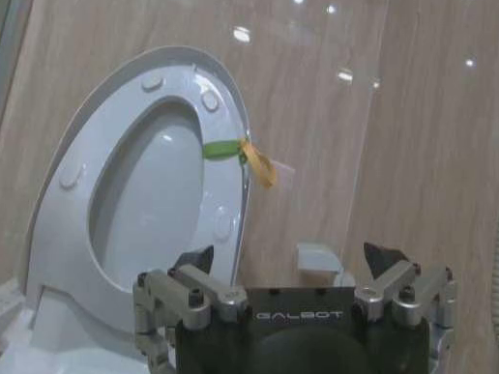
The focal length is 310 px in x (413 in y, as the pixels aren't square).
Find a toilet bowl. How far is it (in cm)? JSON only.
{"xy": [132, 197], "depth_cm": 65.3}
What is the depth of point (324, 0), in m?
0.998
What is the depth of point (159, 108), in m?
0.669
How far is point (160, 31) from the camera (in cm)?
96.2
